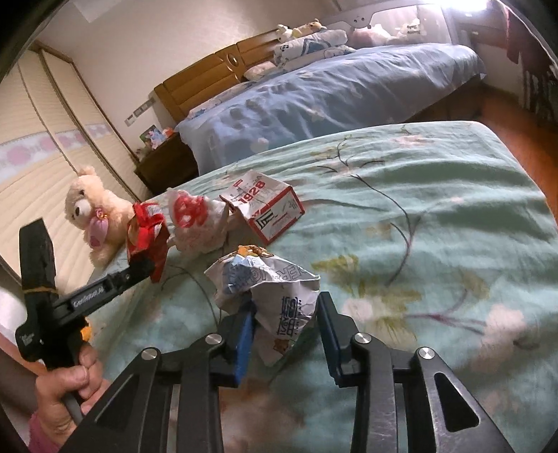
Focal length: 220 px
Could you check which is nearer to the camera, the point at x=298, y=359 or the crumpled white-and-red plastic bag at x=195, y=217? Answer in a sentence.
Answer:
Comparing how far the point at x=298, y=359 and the crumpled white-and-red plastic bag at x=195, y=217 are from the camera, the nearer is the point at x=298, y=359.
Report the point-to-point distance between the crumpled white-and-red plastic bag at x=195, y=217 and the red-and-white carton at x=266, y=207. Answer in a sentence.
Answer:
Taking depth into account, the crumpled white-and-red plastic bag at x=195, y=217 and the red-and-white carton at x=266, y=207 are 6.9 cm apart.
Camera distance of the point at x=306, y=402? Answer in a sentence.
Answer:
The distance between the lens and the point at x=306, y=402 is 8.8 cm.
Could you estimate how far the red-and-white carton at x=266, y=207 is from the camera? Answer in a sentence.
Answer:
The camera sees the red-and-white carton at x=266, y=207 at a depth of 17.6 cm.
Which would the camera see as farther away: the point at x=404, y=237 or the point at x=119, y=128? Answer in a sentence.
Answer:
Looking at the point at x=404, y=237 and the point at x=119, y=128, the one further back is the point at x=119, y=128.
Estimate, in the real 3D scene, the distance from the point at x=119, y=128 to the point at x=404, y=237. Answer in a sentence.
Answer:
Measured point to point, the point at x=119, y=128 and the point at x=404, y=237 are 253.9 cm apart.
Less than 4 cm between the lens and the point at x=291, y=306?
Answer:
nope
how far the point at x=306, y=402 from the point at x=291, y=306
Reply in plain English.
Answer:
Straight-line distance, the point at x=306, y=402 to the point at x=291, y=306: 5.7 cm.
